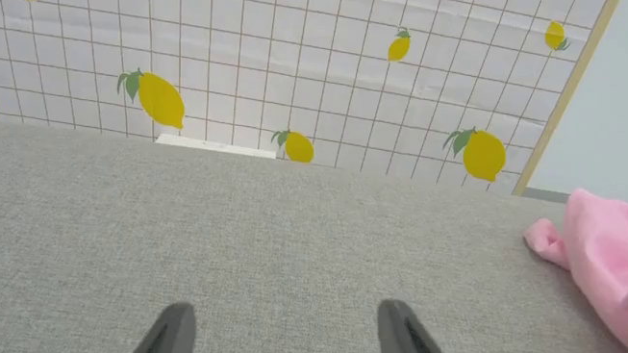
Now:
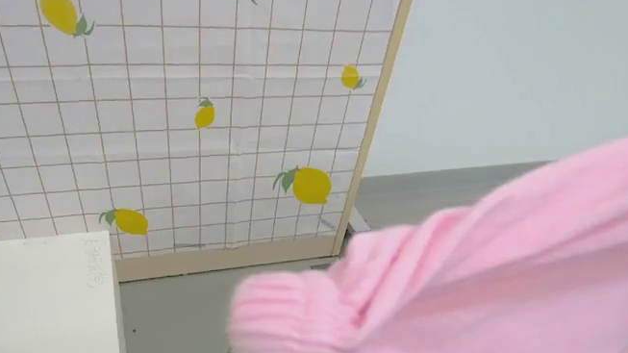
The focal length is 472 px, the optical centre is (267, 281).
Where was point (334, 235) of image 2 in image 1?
hidden
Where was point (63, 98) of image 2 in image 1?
[281, 2]
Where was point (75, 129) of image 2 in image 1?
[281, 35]
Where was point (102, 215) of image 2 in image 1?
[276, 134]
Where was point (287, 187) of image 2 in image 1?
[457, 150]
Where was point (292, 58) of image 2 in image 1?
[500, 1]
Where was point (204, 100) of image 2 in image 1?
[403, 30]
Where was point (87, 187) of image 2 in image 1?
[273, 100]
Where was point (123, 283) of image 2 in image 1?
hidden
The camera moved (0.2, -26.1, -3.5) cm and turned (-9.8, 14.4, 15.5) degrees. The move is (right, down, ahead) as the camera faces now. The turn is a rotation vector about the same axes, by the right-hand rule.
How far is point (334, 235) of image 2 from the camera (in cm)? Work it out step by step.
In image 1: hidden, so can't triangulate
Depth by eye ≈ 100.2 cm
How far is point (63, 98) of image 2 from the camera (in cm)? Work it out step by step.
In image 1: (281, 2)
Lens distortion: small
Corrected for the turn = (281, 2) rotated by (9.8, -14.4, -15.5) degrees = (53, -112)
Disparity in y = -112 − 98 = -210 px
Pixels from centre = -112 − 281 = -393 px
Depth = (focal length × move down − pixels from centre × move ahead) ÷ disparity = (472 × (-26.1) − (-393) × (-3.5)) ÷ (-210) = (-12319.2 − 1375.5) ÷ (-210) = -13694.7 ÷ (-210) = 65.2 cm
